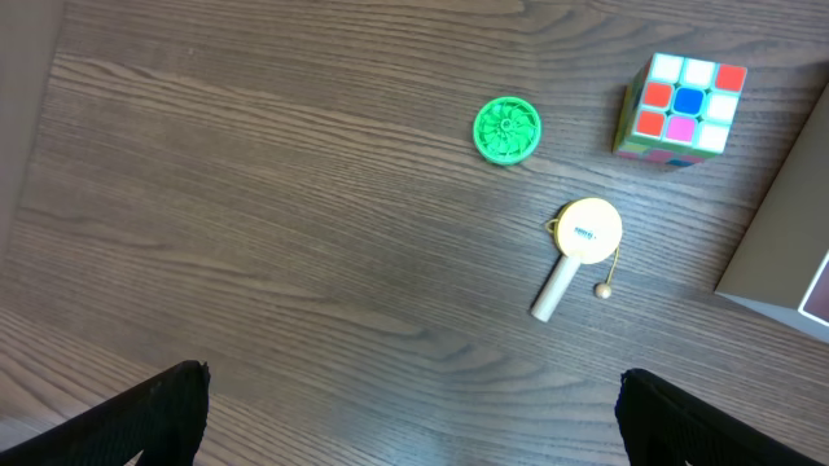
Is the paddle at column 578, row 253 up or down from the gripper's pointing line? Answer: Down
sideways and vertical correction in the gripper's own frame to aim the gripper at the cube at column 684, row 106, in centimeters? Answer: Right by 17.2cm, then up by 2.8cm
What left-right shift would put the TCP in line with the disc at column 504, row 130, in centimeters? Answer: Right by 6.8cm
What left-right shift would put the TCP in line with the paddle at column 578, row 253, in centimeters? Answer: Right by 12.2cm
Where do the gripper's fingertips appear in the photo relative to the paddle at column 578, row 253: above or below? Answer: Below
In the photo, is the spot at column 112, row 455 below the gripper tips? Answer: Yes
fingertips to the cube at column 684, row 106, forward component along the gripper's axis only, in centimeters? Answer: Around 20.5cm
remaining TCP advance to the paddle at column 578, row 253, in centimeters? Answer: Around 20.7cm
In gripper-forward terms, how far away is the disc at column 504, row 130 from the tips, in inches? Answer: Around 10.0in
